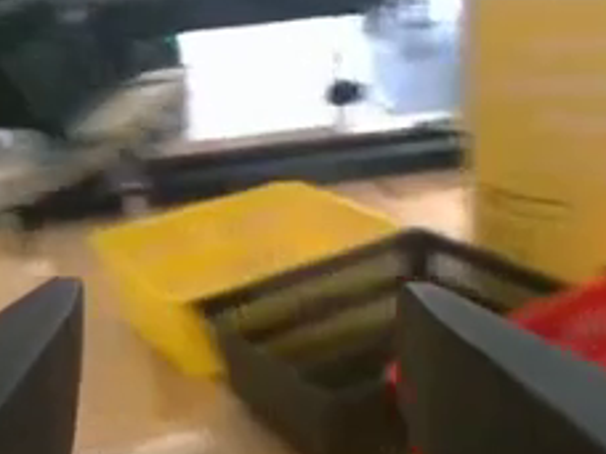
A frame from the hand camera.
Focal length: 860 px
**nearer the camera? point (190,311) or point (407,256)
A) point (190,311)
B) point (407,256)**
A) point (190,311)

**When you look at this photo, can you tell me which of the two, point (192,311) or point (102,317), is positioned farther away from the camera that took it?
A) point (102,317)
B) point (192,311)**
A) point (102,317)

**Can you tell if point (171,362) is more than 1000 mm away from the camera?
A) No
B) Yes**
A) No

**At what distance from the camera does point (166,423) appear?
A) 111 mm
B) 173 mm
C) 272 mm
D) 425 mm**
D) 425 mm

